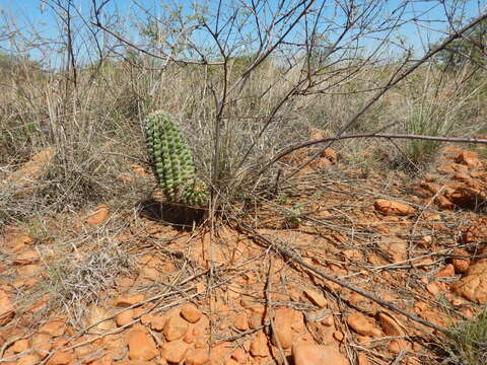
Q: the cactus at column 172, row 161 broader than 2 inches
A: yes
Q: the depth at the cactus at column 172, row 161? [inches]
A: 31.4 inches
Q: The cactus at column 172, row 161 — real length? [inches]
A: 8.8 inches
